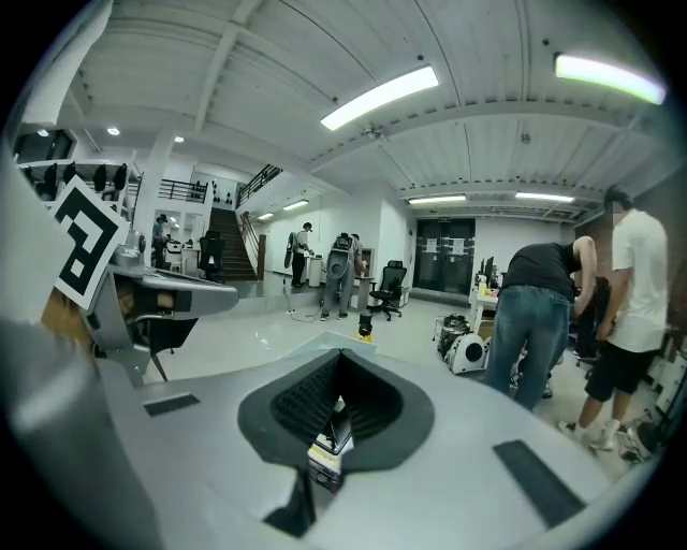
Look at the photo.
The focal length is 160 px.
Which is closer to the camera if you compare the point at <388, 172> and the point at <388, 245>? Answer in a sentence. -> Of the two, the point at <388, 172> and the point at <388, 245>, the one nearest the camera is the point at <388, 172>.
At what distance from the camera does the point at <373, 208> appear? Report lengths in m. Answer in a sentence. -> Seen from the camera, the point at <373, 208> lies at a depth of 3.29 m.
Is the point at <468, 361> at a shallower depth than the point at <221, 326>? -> yes
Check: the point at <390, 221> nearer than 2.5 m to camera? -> no
